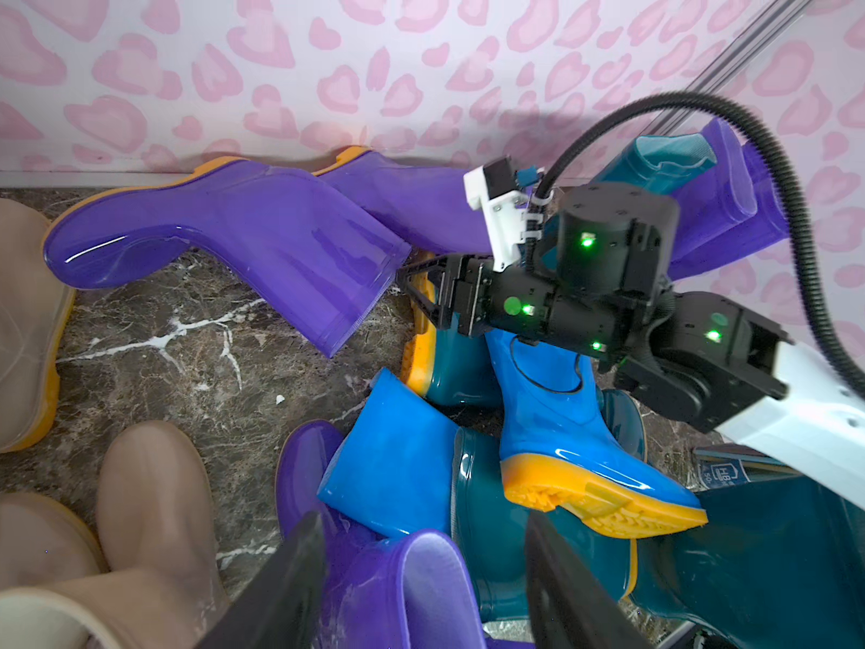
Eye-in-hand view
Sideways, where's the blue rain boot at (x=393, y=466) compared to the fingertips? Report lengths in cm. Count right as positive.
-3.0

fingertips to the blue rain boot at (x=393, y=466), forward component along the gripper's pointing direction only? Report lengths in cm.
20.9

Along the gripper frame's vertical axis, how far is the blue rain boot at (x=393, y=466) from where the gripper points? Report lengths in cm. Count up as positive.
-20.4

